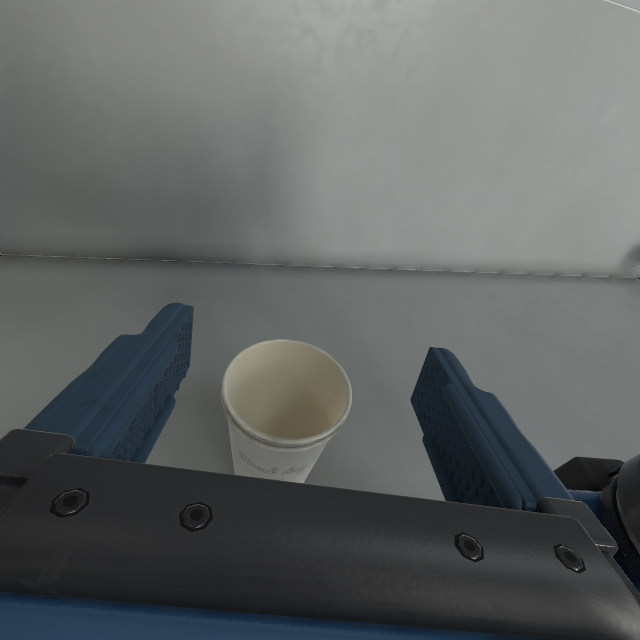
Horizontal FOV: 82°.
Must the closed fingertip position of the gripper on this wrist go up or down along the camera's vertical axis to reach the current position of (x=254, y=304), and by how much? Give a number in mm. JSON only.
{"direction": "up", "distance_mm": 37}

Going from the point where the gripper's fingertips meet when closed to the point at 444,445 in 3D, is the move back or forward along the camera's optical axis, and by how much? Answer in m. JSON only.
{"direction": "back", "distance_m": 0.028}

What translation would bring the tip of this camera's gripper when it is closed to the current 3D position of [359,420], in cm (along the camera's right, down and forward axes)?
(4.9, 9.9, 26.5)

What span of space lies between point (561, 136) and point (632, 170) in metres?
0.199

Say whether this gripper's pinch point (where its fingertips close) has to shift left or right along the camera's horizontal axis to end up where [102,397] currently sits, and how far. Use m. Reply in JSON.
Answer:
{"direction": "left", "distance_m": 0.046}

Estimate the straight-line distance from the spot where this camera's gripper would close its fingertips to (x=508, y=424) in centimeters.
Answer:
7.6

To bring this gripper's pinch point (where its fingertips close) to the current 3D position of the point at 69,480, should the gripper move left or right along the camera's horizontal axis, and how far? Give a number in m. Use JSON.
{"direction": "left", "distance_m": 0.034}

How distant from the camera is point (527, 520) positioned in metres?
0.067

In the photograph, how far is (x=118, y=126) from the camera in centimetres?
44.5

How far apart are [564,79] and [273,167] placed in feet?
1.438

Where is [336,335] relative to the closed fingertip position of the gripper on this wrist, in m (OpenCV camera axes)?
(0.028, 0.007, 0.367)

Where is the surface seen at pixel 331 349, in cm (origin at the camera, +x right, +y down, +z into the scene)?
(1.5, 4.0, 49.6)

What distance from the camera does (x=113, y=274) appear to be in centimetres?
52.7

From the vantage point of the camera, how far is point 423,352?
0.529 metres

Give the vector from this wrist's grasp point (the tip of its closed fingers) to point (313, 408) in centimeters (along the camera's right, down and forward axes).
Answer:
(-0.1, 6.0, 15.9)

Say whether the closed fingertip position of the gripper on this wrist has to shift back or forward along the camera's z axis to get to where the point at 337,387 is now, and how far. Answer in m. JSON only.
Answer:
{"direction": "forward", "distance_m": 0.126}

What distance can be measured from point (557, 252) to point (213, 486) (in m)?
0.890

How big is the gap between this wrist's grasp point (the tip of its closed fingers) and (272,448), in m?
0.100

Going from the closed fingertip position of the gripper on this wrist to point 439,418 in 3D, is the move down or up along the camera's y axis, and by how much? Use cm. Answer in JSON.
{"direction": "down", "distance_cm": 2.0}

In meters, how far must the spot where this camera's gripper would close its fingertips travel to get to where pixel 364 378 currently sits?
0.326
